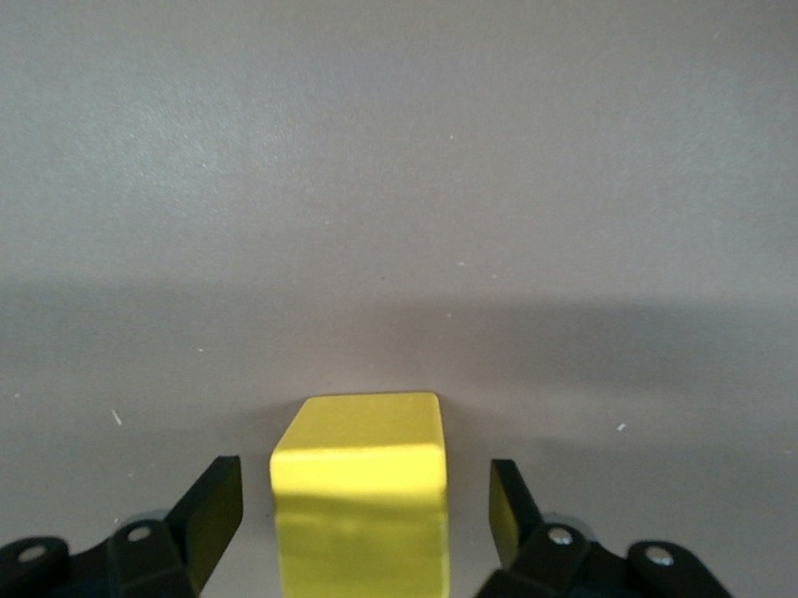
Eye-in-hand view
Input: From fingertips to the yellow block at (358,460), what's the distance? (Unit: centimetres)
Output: The yellow block at (358,460) is 3.3 cm away.
